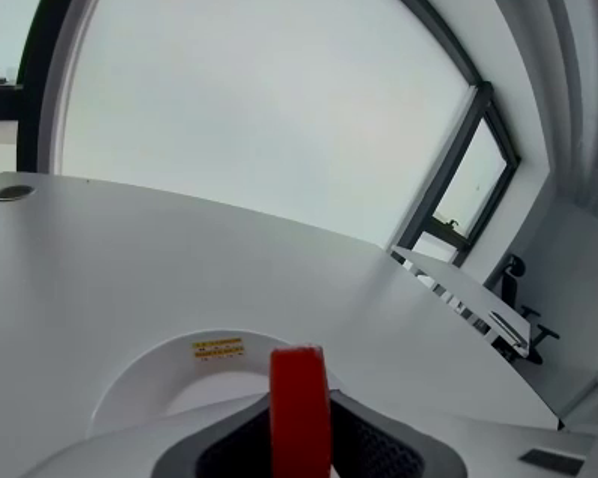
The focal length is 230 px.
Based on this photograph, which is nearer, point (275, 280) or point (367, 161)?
point (275, 280)

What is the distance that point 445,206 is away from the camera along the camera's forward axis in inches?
51.45

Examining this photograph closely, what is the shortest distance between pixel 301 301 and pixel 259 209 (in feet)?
2.118

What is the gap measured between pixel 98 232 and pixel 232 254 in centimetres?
17.9

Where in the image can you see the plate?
(176, 373)

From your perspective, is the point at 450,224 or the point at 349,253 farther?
the point at 450,224

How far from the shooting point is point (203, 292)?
8.77 inches

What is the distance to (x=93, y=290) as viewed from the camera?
163mm

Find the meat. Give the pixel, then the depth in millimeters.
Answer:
(301,441), 55 millimeters

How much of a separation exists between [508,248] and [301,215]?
65.80 inches

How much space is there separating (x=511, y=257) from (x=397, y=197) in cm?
143.8

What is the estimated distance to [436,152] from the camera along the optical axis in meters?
1.101

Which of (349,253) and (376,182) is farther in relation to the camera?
(376,182)

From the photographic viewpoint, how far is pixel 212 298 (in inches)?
8.70

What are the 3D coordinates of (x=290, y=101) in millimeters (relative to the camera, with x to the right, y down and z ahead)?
(-29, -468, 736)

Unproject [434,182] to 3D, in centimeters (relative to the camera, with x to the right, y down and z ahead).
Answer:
(73.3, -33.0, 113.9)

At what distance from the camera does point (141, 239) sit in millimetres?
259

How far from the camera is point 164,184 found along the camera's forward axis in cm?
69.2

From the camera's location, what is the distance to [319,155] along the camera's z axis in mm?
871
